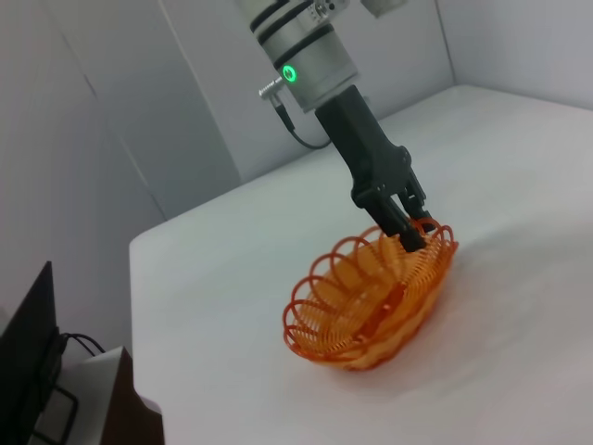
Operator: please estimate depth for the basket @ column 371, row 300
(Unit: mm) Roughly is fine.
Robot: 505 millimeters
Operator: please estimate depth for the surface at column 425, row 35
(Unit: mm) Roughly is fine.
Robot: 898 millimeters
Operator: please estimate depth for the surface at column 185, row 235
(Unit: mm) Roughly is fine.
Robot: 820 millimeters
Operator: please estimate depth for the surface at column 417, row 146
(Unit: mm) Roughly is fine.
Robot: 784 millimeters
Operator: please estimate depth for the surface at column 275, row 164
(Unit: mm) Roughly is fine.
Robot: 911 millimeters
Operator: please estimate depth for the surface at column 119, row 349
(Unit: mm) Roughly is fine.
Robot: 988 millimeters
